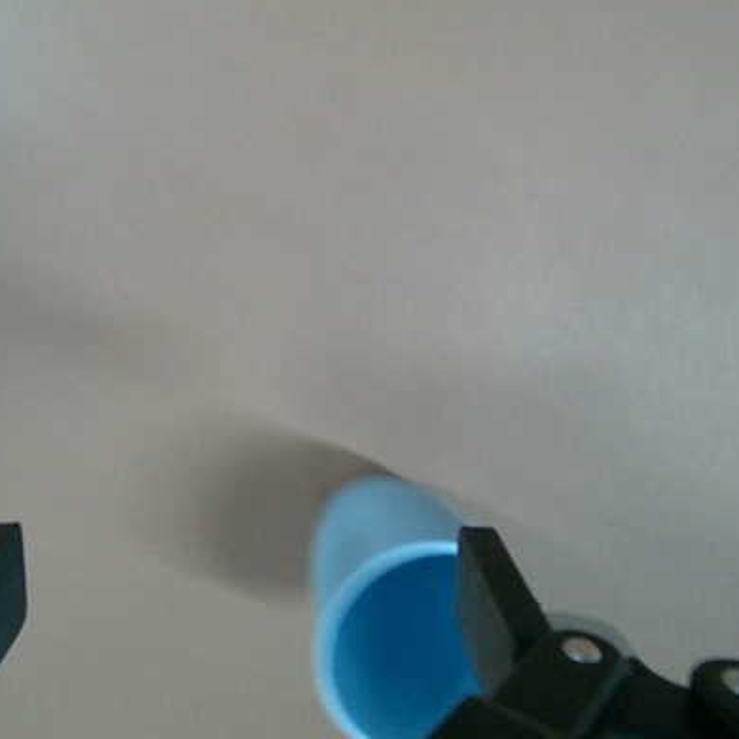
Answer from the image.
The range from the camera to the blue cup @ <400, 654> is 28.4 cm.
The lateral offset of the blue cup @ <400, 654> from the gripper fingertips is 5.5 cm right.
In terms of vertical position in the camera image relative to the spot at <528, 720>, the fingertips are further up.
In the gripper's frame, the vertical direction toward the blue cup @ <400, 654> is down.
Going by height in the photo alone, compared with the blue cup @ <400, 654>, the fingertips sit higher.
